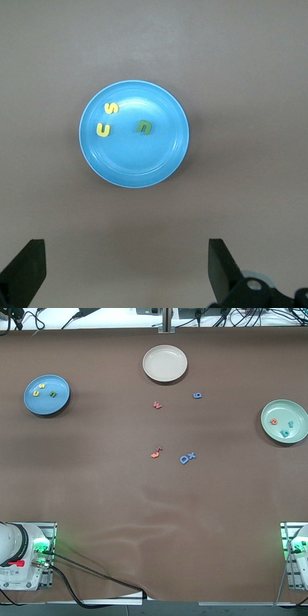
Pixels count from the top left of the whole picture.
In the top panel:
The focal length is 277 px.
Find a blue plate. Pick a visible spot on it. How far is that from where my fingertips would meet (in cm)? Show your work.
Where the fingertips would meet: pixel (128, 244), depth ≈ 16.4 cm
Blue plate: pixel (129, 165), depth ≈ 52.5 cm
Ahead = object depth - fingertip depth = 52.5 - 16.4 = 36.1 cm
Right of the fingertips ≈ -1.9 cm
Down from the fingertips ≈ -1.5 cm
Total distance = √(ahead² + right² + down²) = √(36.1² + (-1.9)² + (-1.5)²) = 36.2 cm
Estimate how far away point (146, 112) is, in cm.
50.6
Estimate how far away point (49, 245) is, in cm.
56.9
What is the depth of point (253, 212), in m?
0.56
